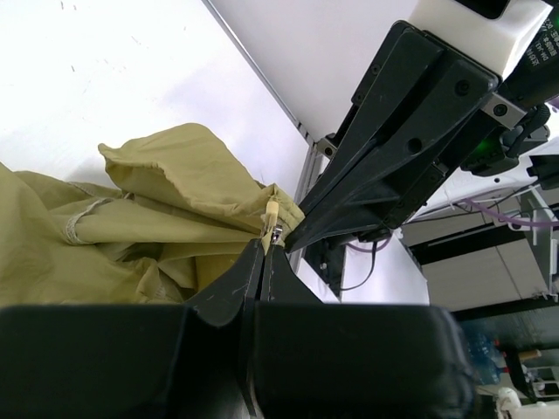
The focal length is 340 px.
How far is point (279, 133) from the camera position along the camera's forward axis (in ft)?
2.199

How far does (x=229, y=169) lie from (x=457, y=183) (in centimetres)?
41.9

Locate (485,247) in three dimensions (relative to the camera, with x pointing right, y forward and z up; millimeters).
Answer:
(2059, 3408, -348)

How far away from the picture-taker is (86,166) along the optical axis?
0.324 metres

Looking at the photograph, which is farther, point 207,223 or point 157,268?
point 157,268

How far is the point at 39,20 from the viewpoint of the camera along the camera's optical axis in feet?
1.115

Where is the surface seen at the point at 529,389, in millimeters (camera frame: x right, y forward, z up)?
(2827, 3839, -2001)

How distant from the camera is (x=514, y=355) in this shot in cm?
402.2

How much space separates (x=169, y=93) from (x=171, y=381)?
1.553 ft

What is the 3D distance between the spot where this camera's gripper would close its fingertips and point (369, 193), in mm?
75

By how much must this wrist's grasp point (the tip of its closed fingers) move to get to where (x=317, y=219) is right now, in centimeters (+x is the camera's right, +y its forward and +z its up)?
(2.5, 2.1, 1.3)

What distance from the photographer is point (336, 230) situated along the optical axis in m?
0.194

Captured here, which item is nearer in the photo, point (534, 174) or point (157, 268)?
point (157, 268)

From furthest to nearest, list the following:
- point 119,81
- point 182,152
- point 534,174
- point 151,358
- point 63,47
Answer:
point 534,174, point 119,81, point 63,47, point 182,152, point 151,358

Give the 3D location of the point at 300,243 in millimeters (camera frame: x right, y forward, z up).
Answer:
(10, 176, -16)

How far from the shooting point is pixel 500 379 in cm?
404.2

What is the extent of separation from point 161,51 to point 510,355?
501.7 cm

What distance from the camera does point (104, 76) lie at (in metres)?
0.379

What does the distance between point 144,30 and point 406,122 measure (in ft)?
1.416

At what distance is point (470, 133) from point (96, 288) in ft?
0.905

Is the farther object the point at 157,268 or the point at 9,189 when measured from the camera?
the point at 157,268

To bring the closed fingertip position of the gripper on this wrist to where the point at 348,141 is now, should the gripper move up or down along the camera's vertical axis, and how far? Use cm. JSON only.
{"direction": "up", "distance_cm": 5.3}

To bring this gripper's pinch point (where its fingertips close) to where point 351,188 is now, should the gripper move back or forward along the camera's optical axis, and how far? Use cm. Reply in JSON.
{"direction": "forward", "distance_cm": 2.3}

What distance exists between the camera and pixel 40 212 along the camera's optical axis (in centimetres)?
23.9

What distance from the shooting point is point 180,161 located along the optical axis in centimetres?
20.7

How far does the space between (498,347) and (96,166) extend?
16.096ft

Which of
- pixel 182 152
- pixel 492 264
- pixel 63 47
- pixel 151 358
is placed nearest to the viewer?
pixel 151 358
